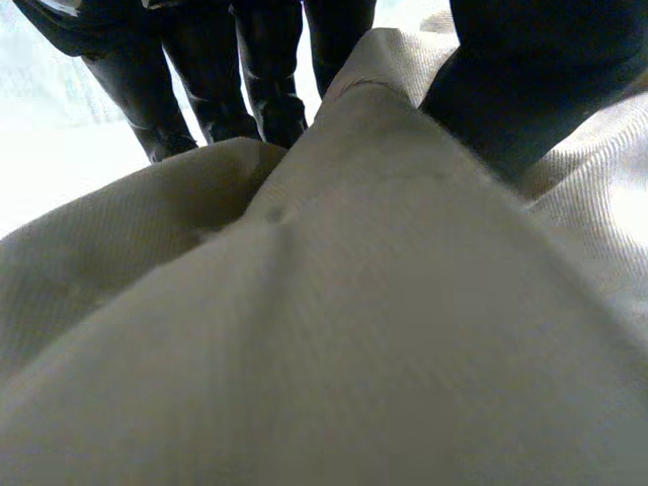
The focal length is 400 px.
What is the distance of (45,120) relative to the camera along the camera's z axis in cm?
58.7

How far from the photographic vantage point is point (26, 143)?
1.881ft

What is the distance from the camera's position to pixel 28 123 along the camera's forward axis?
1.897 feet

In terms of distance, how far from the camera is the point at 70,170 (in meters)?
0.566

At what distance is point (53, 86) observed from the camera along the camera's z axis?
577 millimetres

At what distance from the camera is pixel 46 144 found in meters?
0.573

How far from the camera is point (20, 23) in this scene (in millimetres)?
534
